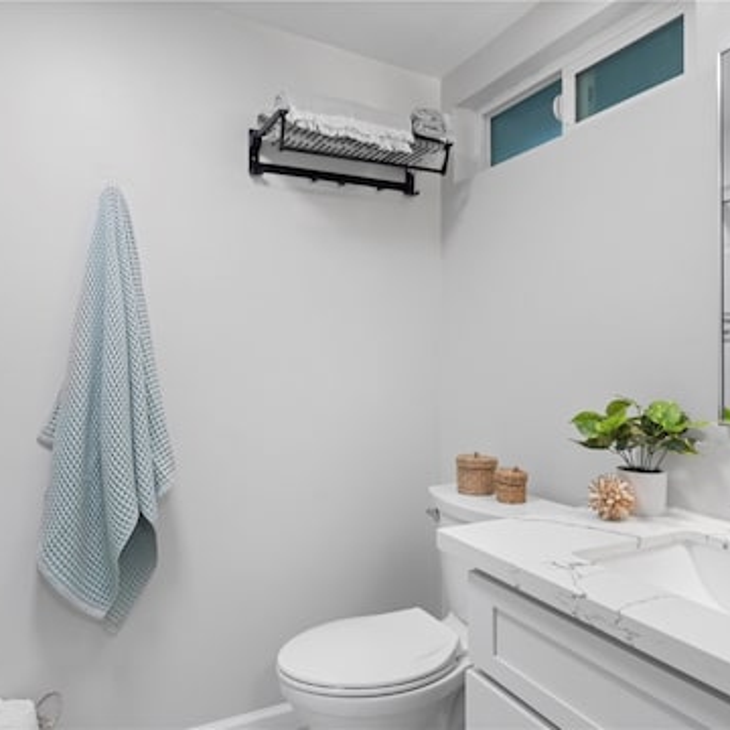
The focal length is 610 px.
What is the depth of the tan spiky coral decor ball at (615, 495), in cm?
131.0
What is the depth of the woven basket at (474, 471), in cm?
178.1
